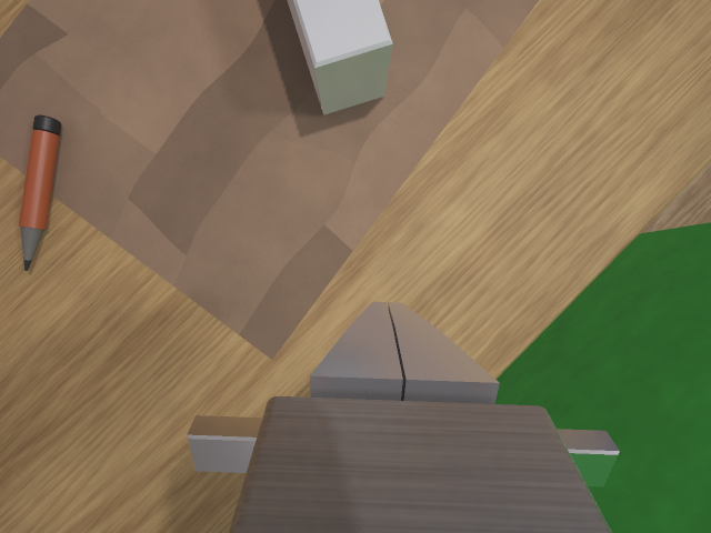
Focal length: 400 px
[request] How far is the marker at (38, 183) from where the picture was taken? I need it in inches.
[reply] Close to 8.7 inches.
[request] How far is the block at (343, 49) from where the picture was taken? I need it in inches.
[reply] Close to 7.0 inches.
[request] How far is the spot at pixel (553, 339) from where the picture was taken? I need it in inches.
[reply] Close to 34.2 inches.
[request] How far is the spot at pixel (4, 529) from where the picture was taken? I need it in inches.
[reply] Close to 8.9 inches.
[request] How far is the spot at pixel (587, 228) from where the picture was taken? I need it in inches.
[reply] Close to 9.1 inches.
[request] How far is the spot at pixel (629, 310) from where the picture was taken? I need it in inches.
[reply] Close to 29.0 inches.
